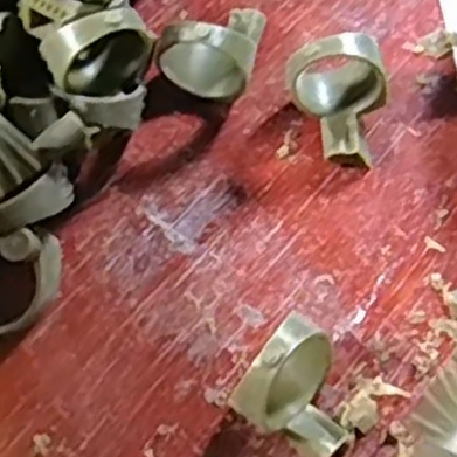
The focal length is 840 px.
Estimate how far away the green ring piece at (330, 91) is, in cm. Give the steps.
Opposite edges: (345, 32), (345, 162)
Actual size ≈ 3.4 cm
Size in the image = 162 − 32 = 130 px
Distance from the camera = focal length × actual size ÷ size in the image = 840 × 3.4 ÷ 130 = 22.0 cm
